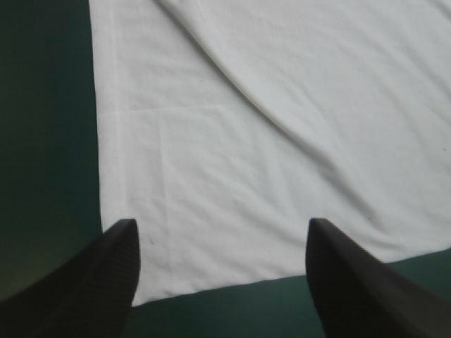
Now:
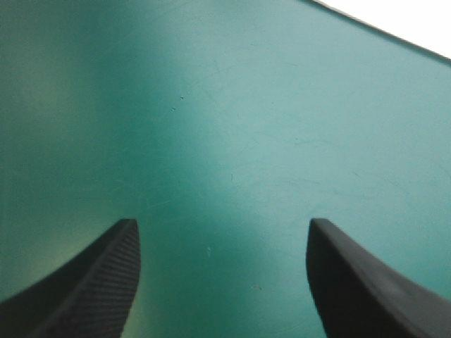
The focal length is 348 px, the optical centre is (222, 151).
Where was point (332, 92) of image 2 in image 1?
[288, 103]
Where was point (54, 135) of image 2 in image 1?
out of view
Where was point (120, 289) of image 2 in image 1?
on the gripper
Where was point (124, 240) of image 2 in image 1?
on the gripper
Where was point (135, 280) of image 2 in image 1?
on the gripper
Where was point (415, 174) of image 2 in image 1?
[367, 186]
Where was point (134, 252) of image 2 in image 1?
on the gripper
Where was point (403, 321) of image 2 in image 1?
on the gripper
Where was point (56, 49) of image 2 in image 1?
out of view
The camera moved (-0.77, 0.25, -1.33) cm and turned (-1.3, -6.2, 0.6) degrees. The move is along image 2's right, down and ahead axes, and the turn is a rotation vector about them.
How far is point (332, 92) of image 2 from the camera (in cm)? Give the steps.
Match in image 1: (288, 103)
Lens distortion: small
With the camera's turn undone = (288, 103) rotated by (1.3, 6.2, -0.6) degrees = (328, 93)
Disparity in x = 328 - 332 = -4 px, too small to triangulate
Estimated depth ~ 33.5 cm
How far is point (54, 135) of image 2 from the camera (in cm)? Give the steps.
Match in image 1: out of view, so can't triangulate
Estimated depth ~ 33.1 cm
